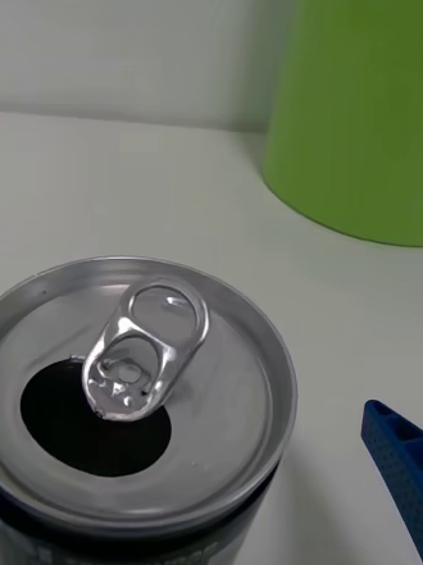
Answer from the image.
Q: i need the depth for the spot at pixel (104,131)
A: 38.3 cm
Q: Could you estimate how far the can seen at (130,441) is from the camera?
A: 7.4 cm
Q: the spot at pixel (28,103) further from lens than the spot at pixel (267,246)
(Y/N)
A: Y
